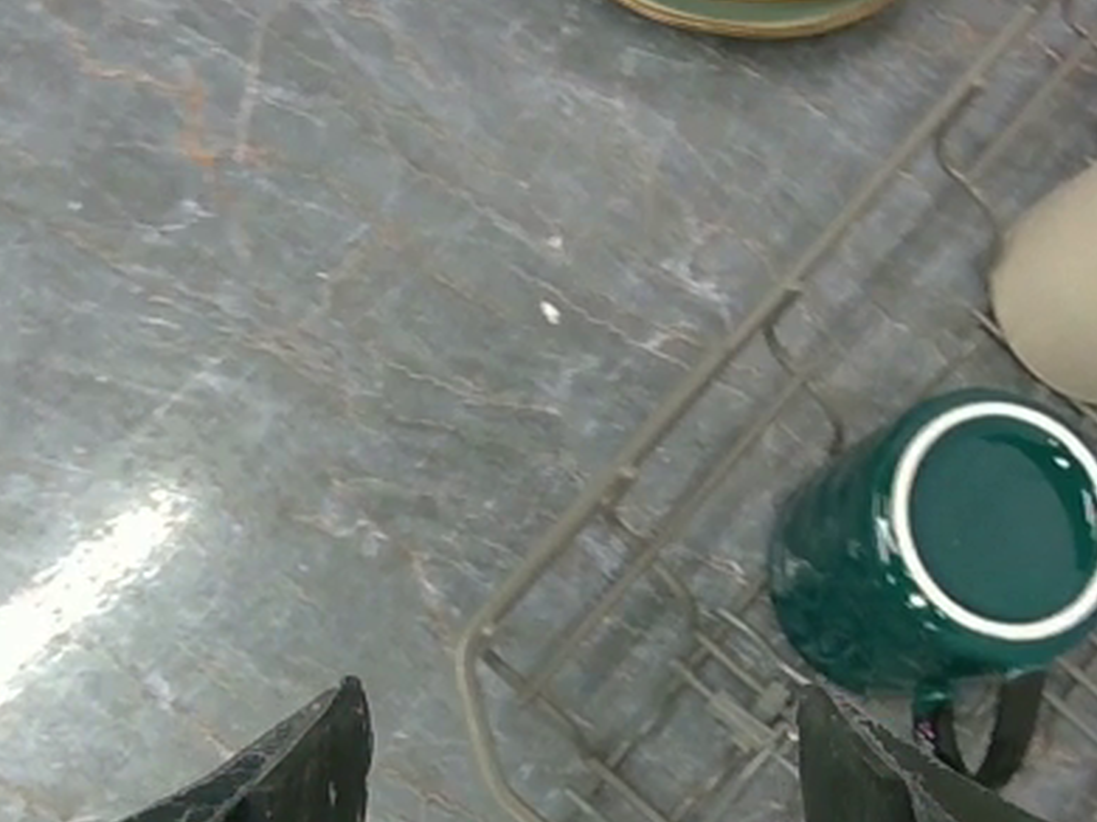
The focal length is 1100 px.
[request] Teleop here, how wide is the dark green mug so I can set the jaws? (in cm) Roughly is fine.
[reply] 9 cm
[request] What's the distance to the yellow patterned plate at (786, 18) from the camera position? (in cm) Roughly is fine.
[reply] 41 cm
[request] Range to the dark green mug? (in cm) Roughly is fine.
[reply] 31 cm
